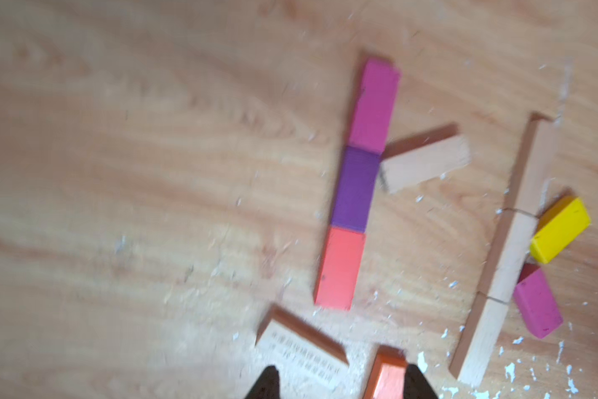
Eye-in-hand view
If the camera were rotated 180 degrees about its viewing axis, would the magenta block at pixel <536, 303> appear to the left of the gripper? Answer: Yes.
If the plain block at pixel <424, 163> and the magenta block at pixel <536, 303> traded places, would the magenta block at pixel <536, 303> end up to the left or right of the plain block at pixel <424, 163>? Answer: Left.
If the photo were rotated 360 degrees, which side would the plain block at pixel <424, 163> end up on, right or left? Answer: Right.
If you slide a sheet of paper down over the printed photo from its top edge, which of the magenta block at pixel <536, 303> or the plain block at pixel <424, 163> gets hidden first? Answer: The plain block.
